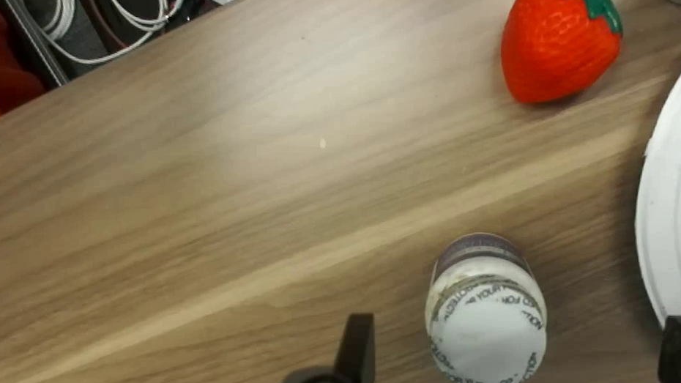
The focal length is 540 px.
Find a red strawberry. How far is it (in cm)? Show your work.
Pixel: (560, 46)
Endpoints: (501, 47), (619, 47)
Span in the image = 619 - 501 = 118 px
True span ≈ 4.4 cm
Distance from the camera = focal length * true span / span in the image = 540 * 4.4 / 118 = 20.1 cm
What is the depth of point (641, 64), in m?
0.23
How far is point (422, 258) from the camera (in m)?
0.26
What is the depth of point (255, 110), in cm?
25.4
